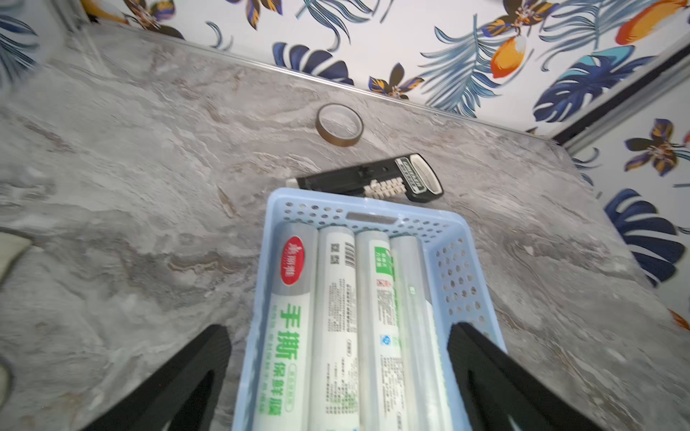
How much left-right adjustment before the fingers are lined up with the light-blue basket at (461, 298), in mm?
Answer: 150 millimetres right
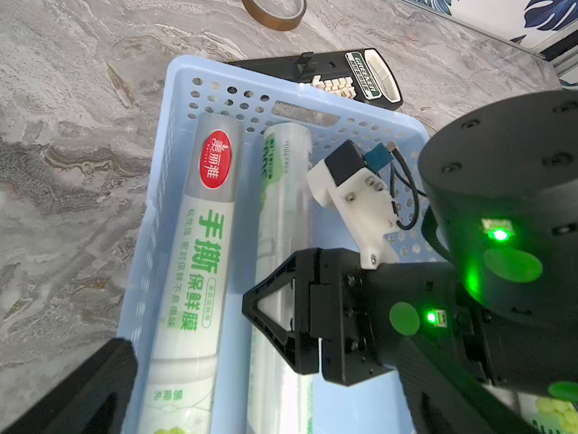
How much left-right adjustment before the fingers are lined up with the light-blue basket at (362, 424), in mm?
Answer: 84 millimetres right
